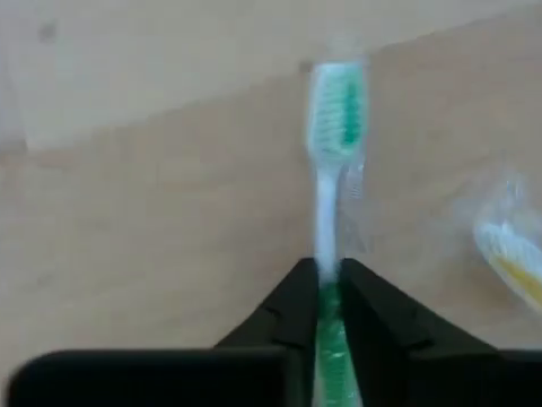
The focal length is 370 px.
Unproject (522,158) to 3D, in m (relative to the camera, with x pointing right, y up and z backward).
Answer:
(0.080, 0.014, -0.111)

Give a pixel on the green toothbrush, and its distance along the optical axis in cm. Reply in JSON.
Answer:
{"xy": [332, 147], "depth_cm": 10.9}

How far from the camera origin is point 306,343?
0.207ft

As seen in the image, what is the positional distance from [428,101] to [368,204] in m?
0.04

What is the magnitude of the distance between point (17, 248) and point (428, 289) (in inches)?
4.89

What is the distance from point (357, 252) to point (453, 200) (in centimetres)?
3.3

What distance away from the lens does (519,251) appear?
10.3 cm

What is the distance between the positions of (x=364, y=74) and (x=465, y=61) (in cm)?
3.4

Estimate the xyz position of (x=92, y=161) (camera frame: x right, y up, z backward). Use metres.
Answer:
(-0.055, 0.013, -0.116)

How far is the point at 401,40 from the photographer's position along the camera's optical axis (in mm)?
116

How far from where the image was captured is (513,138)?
0.11m

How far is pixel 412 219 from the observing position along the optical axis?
106 millimetres

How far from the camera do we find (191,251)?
112 mm

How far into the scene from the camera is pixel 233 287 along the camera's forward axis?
0.361 ft

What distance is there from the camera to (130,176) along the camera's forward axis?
115 mm
